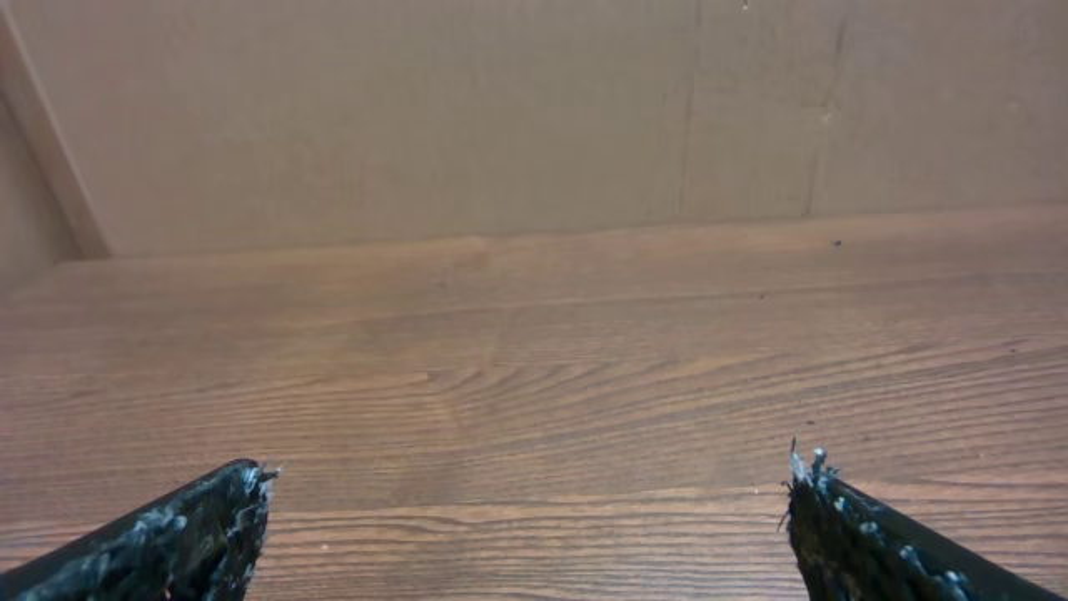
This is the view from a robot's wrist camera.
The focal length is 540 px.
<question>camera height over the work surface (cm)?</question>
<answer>Roughly 24.6 centimeters.</answer>
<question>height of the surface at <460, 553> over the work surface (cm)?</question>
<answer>Roughly 0.0 centimeters.</answer>
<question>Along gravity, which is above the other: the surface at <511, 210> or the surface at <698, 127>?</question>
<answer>The surface at <698, 127>.</answer>
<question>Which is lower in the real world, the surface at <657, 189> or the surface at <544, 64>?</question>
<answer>The surface at <657, 189>.</answer>
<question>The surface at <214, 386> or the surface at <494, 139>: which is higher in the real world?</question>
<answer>The surface at <494, 139>.</answer>
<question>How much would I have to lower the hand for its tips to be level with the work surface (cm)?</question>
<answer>Roughly 16.9 centimeters.</answer>
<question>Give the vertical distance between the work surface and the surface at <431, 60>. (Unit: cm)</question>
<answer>Roughly 18.8 centimeters.</answer>
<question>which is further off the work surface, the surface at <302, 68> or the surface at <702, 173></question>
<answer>The surface at <302, 68>.</answer>
